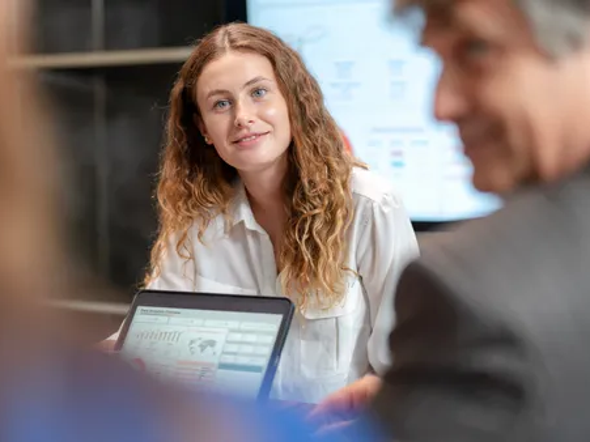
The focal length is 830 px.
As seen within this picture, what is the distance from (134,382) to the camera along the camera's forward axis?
1.07ft

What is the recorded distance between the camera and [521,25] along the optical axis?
0.53 m

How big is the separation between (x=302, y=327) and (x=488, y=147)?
3.19ft

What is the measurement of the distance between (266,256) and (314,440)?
1181mm

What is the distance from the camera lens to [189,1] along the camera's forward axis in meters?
2.53

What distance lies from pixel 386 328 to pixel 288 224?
0.93ft

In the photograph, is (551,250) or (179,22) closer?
(551,250)

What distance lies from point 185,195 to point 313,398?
1.70ft

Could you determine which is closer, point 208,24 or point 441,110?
point 441,110

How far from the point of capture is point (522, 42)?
531 millimetres

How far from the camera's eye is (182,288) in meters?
1.61

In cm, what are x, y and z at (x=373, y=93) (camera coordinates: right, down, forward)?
(21, -34, 220)

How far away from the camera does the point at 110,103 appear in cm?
274

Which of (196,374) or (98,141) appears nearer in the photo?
(196,374)

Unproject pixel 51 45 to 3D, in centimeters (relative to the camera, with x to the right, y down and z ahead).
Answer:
(-81, -59, 273)

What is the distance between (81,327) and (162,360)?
29.9 inches

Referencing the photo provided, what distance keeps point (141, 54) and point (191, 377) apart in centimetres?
150

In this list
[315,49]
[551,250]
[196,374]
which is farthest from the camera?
[315,49]

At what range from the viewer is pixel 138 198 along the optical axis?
2753 millimetres

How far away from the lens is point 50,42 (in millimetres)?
2725

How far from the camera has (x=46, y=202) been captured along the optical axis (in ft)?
1.08

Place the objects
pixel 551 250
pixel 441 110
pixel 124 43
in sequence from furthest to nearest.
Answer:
pixel 124 43 > pixel 441 110 > pixel 551 250

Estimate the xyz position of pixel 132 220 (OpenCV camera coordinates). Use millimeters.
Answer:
(-547, -2, 2777)
